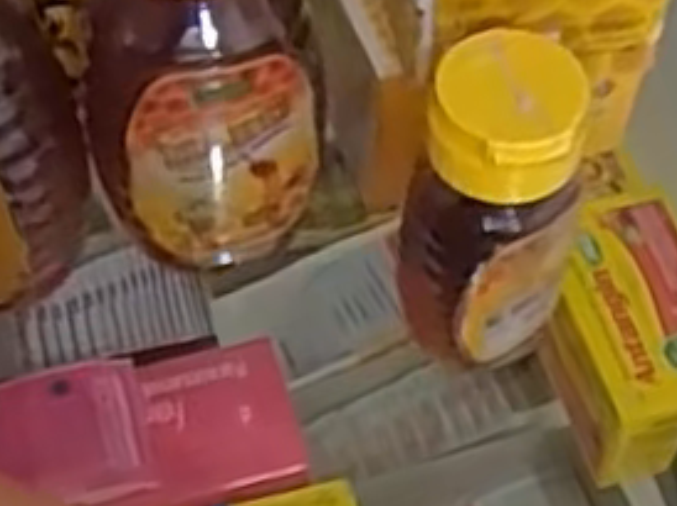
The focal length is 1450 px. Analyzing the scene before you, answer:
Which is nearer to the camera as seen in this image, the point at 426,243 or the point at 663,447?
the point at 426,243

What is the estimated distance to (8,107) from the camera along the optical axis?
0.36 meters

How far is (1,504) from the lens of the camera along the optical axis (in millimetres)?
314

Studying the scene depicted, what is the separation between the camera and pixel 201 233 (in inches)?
16.27

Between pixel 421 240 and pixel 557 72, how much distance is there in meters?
0.07

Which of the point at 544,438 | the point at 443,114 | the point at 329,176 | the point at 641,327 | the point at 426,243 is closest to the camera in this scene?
the point at 443,114

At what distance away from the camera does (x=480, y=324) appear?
1.266 ft

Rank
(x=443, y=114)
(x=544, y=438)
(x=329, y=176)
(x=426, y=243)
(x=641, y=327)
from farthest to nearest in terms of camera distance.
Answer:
(x=329, y=176)
(x=544, y=438)
(x=641, y=327)
(x=426, y=243)
(x=443, y=114)

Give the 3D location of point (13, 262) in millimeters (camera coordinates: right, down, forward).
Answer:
(-88, 3, 396)

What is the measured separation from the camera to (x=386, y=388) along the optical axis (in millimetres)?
868

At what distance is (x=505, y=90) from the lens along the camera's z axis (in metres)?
0.34

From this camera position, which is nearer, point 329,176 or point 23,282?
point 23,282

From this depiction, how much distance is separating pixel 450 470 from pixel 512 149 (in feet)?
1.66

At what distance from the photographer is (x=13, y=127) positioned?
14.39 inches

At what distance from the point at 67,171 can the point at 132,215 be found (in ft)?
0.07

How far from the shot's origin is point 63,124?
0.39 m

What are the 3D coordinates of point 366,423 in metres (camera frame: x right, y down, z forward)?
(0.017, 0.102, 0.861)

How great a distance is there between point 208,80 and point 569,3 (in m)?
0.09

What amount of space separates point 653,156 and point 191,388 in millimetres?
262

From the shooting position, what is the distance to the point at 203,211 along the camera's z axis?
0.41 metres

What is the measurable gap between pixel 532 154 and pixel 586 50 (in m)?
0.06

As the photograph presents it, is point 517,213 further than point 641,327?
No

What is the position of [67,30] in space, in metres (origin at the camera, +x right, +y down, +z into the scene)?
(-0.080, -0.066, 0.436)
